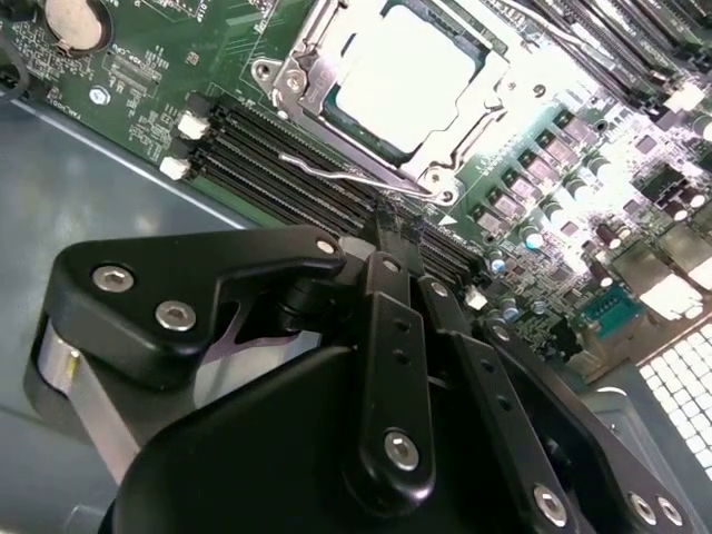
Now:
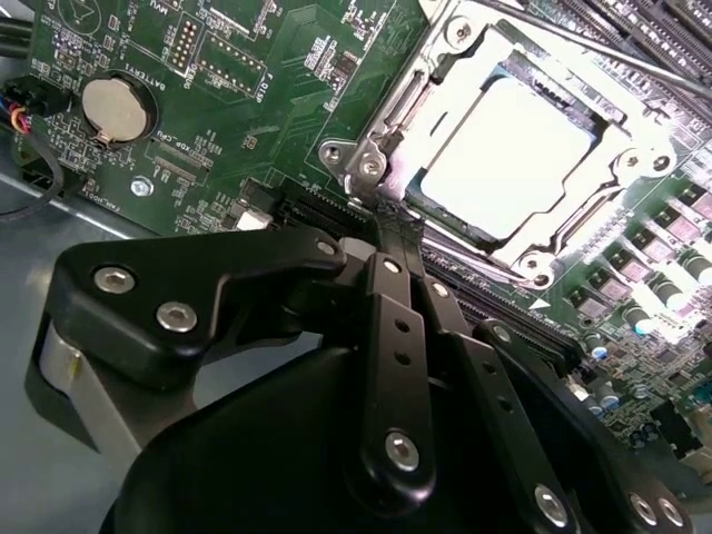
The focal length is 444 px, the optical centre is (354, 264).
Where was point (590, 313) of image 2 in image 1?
[488, 227]
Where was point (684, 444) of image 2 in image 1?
[570, 350]
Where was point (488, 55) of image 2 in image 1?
out of view
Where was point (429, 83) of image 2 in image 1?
[339, 8]
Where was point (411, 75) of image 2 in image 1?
[323, 1]
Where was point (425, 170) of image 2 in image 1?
[339, 86]
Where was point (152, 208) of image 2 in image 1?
[110, 117]
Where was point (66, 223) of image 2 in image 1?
[31, 123]
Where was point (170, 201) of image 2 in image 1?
[125, 111]
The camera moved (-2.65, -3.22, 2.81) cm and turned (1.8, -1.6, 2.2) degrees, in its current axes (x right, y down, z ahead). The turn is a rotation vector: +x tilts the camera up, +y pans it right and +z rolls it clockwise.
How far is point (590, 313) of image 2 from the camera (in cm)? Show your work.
In image 1: (488, 227)
Lens distortion: small
With the camera's turn undone = (488, 227) rotated by (-1.8, 1.6, -2.2) degrees = (500, 235)
Parallax in x = 500 - 590 = -90 px
Pixels from centre = 500 - 354 = 146 px
Depth = (focal length * move right - pixels from centre * move ahead) / parallax = (444 * (-2.65) - 146 * 2.81) / (-90) = (-1176.6 - 410.26) / (-90) = -1586.86 / (-90) = 17.6 cm
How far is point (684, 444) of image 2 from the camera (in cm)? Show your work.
In image 1: (570, 350)
Lens distortion: small
With the camera's turn undone = (570, 350) rotated by (-1.8, 1.6, -2.2) degrees = (590, 357)
Parallax in x = 590 - 684 = -94 px
Pixels from centre = 590 - 354 = 236 px
Depth = (focal length * move right - pixels from centre * move ahead) / parallax = (444 * (-2.65) - 236 * 2.81) / (-94) = (-1176.6 - 663.16) / (-94) = -1839.76 / (-94) = 19.6 cm
